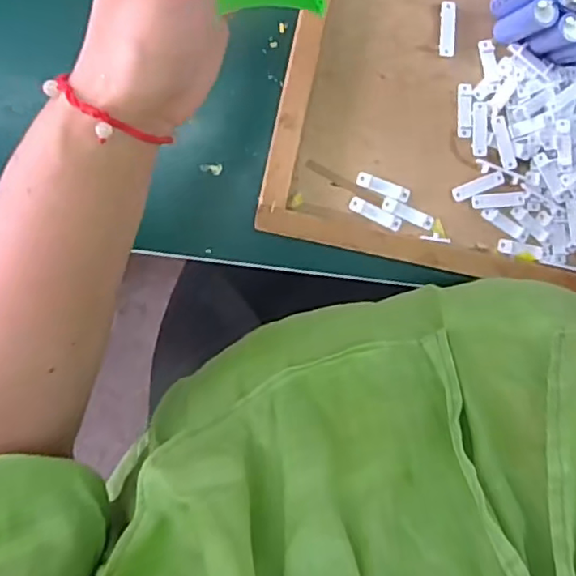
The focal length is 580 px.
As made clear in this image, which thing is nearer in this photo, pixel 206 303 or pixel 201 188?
pixel 201 188

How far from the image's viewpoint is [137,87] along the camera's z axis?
213mm

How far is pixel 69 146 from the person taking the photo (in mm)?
230

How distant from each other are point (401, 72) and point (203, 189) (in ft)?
0.509

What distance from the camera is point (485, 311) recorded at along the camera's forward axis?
29.8 centimetres

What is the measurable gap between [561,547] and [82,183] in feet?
0.708

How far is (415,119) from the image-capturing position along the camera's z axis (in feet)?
1.241

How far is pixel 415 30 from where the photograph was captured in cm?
37.0

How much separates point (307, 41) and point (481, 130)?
132mm

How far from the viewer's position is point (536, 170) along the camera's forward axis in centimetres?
37.7

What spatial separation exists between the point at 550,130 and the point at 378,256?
0.477 ft

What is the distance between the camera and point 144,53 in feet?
0.660

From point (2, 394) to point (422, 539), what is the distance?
185mm

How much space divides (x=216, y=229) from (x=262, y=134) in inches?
2.77

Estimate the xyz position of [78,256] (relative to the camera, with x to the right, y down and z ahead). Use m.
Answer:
(-0.084, -0.016, 0.257)

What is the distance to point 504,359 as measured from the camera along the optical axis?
0.276 meters

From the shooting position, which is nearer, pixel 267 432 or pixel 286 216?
pixel 267 432

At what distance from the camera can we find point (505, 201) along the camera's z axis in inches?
15.01

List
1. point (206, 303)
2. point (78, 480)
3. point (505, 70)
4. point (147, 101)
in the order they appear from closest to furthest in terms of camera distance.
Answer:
point (147, 101) → point (78, 480) → point (505, 70) → point (206, 303)

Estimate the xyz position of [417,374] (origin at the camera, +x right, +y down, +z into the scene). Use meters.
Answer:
(0.061, 0.038, 0.277)

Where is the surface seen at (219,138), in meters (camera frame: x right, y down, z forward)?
(-0.045, -0.102, 0.388)

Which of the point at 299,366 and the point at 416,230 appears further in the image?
the point at 416,230

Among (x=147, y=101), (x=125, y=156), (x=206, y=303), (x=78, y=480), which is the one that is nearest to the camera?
(x=147, y=101)
